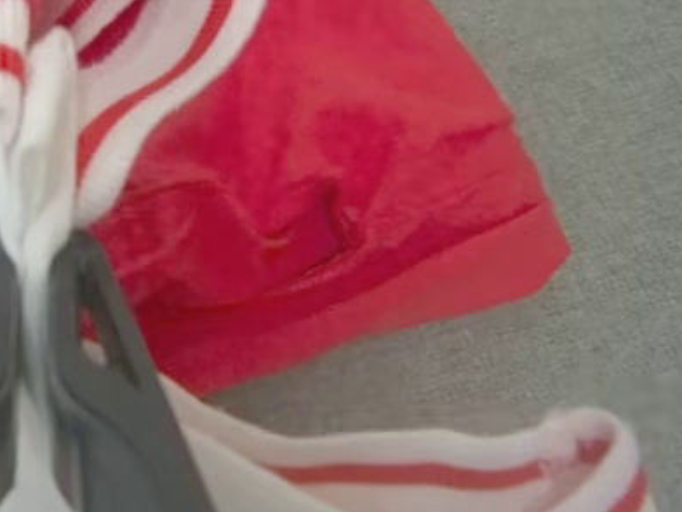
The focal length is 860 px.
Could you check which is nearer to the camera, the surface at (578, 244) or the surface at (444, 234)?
It's the surface at (444, 234).
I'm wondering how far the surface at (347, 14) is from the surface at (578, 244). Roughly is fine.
That's roughly 93 millimetres.
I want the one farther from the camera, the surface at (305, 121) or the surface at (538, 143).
The surface at (538, 143) is more distant.
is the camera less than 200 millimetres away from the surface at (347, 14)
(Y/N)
N
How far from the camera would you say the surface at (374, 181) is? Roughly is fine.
About 227 millimetres.
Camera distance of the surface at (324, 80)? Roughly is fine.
Roughly 237 millimetres.
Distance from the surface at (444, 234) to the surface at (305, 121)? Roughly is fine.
Roughly 44 millimetres in a straight line.
